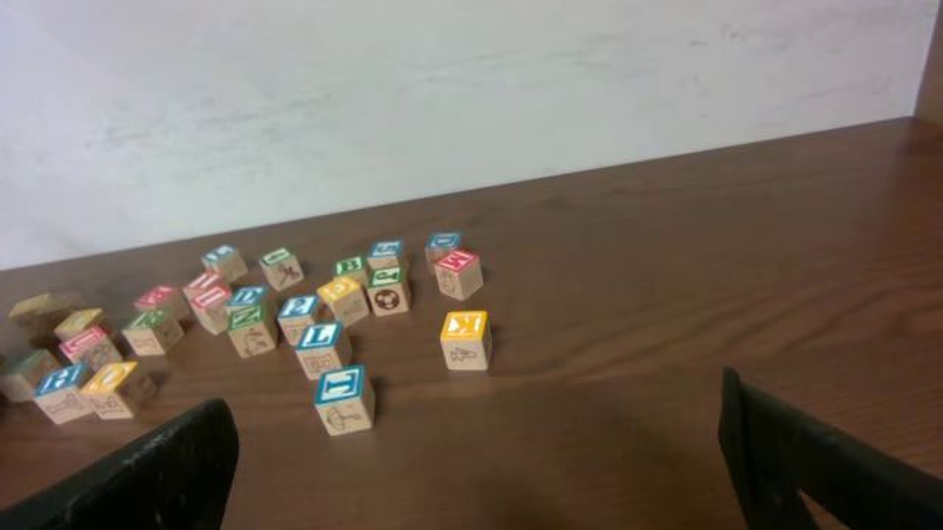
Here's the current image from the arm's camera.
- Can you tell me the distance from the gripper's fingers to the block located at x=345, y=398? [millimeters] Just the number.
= 222
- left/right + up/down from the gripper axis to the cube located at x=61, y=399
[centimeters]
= 31 to the left / 17 down
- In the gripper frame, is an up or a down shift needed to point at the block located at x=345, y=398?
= down
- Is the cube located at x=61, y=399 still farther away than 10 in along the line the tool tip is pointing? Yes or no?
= no
